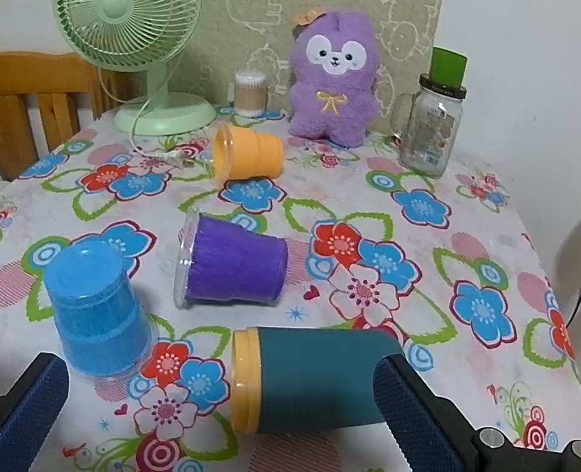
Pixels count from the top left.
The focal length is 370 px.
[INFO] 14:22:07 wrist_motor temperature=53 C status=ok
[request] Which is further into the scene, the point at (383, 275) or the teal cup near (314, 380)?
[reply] the point at (383, 275)
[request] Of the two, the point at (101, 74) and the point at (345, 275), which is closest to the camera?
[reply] the point at (345, 275)
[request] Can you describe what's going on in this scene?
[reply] A table with a colourful floral cover holds several cups, some lying on their sides and a blue one standing upside down. Behind them are a pale green fan, a purple plush toy and a glass jar with a green top. The dark jaws of a gripper show at the bottom corners.
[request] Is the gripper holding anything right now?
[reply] No, the gripper's jaws are open and it doesn't appear to be holding anything.
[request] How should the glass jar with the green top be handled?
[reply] Grip it gently but firmly around the body and keep it upright, since glass can break if squeezed too hard or dropped.
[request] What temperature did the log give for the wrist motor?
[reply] The log gave a wrist motor temperature of 53 C.
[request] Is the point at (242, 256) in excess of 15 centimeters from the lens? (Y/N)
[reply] Y
